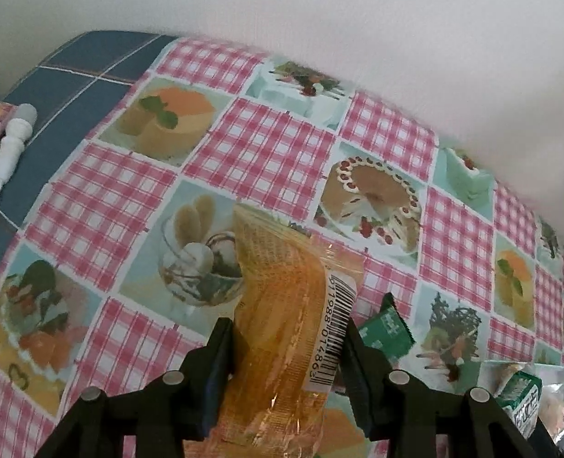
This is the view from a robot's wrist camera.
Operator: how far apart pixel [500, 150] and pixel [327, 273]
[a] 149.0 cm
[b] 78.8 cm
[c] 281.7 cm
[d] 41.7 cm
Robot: [d]
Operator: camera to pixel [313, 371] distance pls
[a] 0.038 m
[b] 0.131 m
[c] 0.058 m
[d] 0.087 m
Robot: [d]
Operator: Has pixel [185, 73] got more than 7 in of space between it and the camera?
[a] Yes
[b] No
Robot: [a]
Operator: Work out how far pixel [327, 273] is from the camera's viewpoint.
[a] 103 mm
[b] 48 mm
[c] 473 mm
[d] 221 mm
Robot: [a]
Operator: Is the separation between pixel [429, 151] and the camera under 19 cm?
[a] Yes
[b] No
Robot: [b]
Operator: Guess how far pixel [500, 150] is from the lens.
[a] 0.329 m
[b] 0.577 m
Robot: [a]
